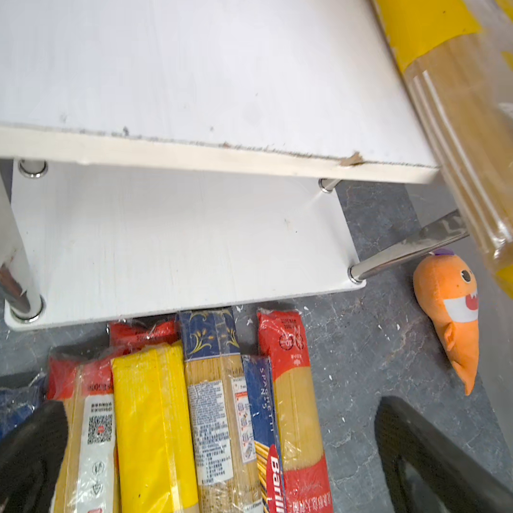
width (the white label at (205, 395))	1.5 in
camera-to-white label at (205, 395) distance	14.0 in
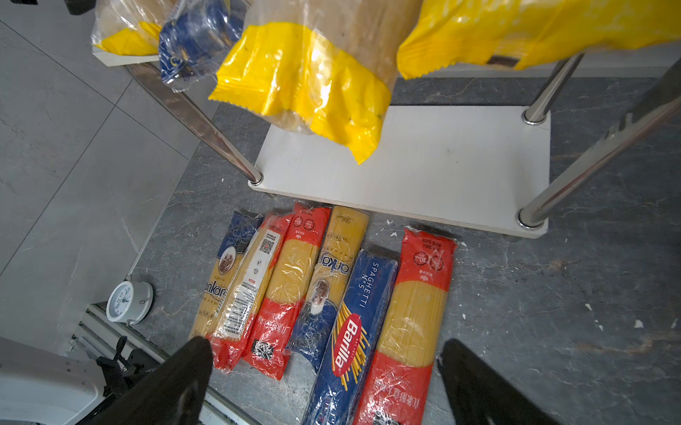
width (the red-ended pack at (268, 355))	2.7 in
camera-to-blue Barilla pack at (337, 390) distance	13.2 in
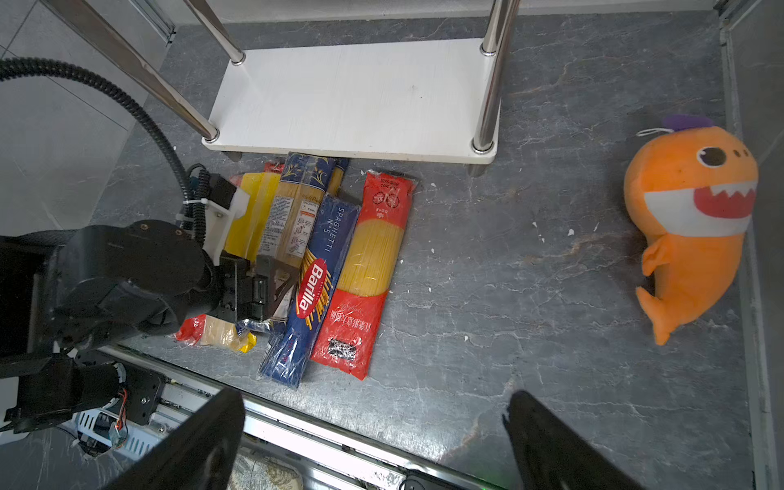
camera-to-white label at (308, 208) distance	16.3 in
